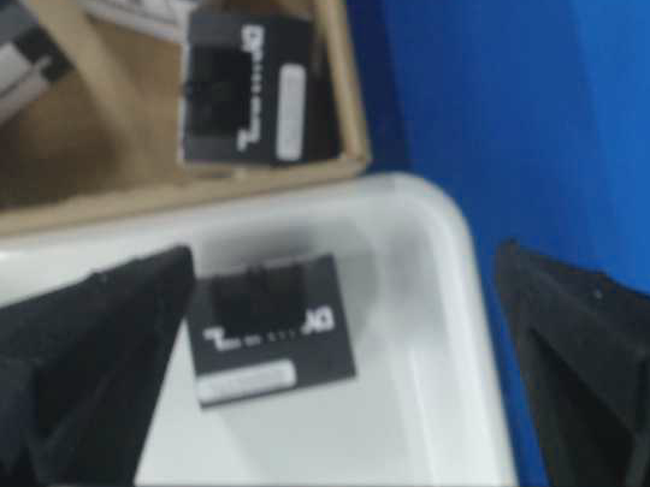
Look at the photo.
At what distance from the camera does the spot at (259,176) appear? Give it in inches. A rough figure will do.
11 in.
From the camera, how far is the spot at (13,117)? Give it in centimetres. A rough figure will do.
33 cm.
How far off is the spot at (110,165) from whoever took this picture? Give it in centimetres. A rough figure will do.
34 cm.
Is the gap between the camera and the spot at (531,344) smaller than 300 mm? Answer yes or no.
Yes.
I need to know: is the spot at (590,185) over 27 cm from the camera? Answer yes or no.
Yes.
